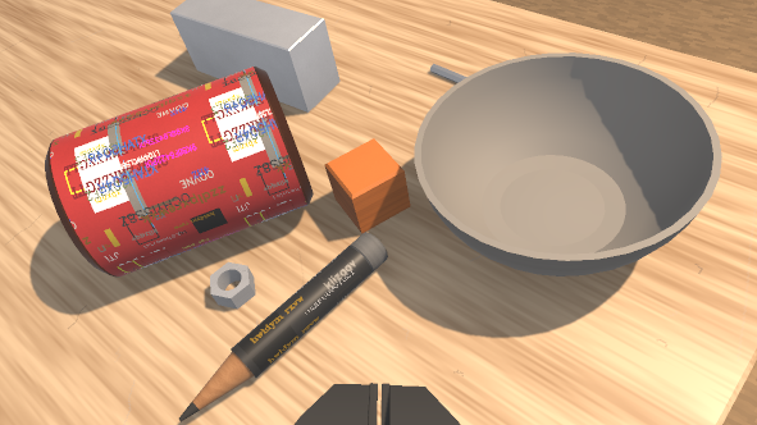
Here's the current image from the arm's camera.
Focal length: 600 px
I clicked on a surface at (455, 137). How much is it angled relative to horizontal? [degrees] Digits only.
62
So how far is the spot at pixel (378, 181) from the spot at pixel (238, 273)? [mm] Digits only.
82
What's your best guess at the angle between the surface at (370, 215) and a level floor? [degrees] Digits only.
90
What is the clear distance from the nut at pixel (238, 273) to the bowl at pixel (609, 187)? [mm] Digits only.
94
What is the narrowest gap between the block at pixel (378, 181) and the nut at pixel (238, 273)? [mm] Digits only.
58
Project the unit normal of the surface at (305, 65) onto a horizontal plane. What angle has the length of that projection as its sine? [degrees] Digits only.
90
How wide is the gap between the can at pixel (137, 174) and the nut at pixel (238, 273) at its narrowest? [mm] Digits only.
13
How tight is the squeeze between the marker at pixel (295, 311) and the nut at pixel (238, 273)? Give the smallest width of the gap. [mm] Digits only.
22
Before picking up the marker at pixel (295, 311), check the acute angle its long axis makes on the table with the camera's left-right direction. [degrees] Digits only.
45
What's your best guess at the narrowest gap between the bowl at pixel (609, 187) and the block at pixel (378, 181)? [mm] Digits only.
12
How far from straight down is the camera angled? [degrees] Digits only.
41
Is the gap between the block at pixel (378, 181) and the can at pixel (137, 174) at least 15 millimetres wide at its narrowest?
No
